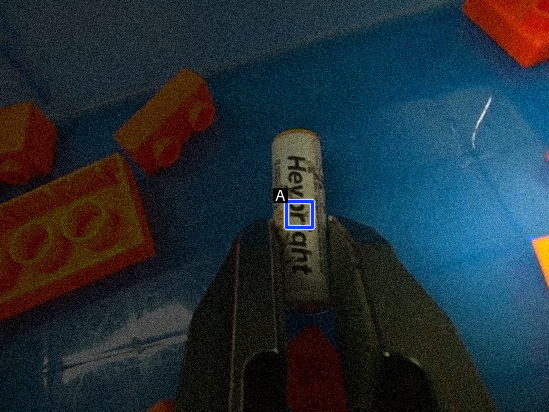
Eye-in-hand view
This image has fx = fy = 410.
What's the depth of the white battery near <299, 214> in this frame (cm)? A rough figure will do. 10 centimeters
